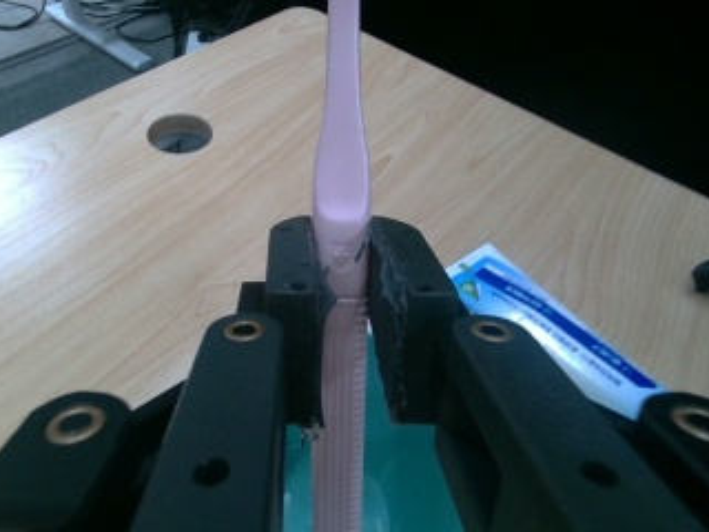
1. Check which of point column 446, row 118 and the pink toothbrush near column 344, row 167 is farther from the camera.
The farther one is point column 446, row 118.
2. If I'm looking through this camera, how far away is point column 590, row 344 in mm?
Roughly 272mm from the viewpoint.
3. Would point column 9, row 295 be farther from the viewpoint than point column 324, row 360? (yes/no)
Yes.
